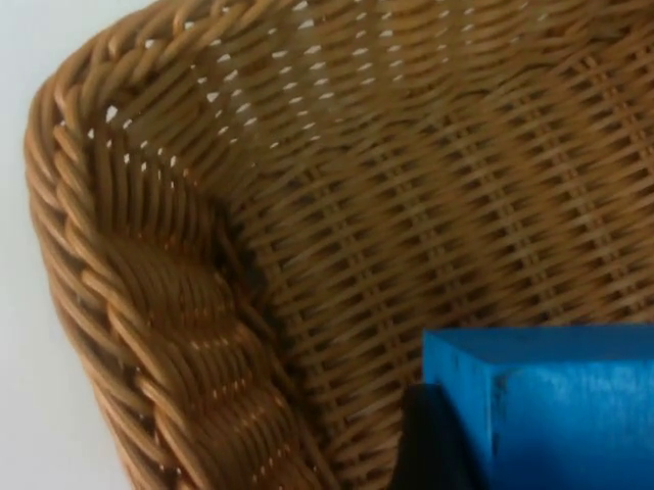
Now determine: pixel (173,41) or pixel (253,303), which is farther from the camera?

pixel (253,303)

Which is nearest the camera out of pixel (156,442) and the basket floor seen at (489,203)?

pixel (156,442)

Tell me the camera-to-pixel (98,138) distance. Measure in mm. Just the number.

142

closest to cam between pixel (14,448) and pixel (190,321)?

pixel (190,321)

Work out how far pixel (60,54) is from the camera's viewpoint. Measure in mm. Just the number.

211

